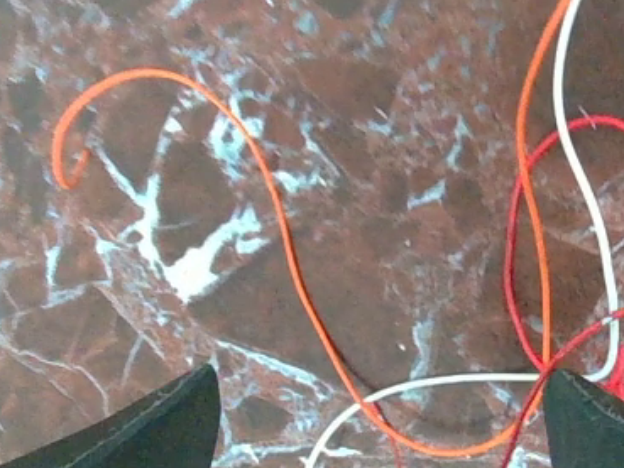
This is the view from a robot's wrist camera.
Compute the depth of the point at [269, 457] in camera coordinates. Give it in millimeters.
249 millimeters
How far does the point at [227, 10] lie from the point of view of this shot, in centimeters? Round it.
25 centimeters
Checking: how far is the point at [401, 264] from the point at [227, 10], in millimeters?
112 millimeters
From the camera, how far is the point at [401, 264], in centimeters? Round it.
22 centimeters
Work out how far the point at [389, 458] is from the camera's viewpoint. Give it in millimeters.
222 millimeters
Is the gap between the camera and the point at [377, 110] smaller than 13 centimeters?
No
